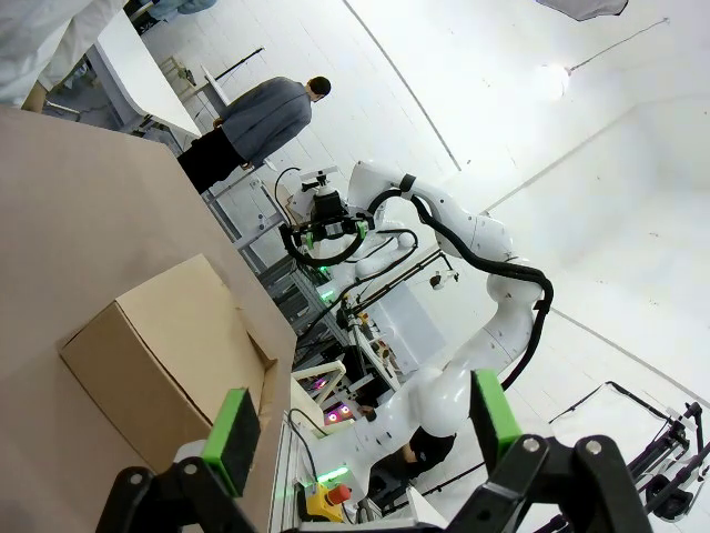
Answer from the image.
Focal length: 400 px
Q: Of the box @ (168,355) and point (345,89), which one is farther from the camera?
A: point (345,89)
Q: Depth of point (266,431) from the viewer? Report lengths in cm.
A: about 54.5 cm
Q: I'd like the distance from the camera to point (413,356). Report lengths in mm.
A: about 2585 mm
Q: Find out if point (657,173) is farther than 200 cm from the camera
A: yes
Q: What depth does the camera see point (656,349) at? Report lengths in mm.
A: about 2473 mm
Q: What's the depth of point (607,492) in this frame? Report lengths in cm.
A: about 7.6 cm
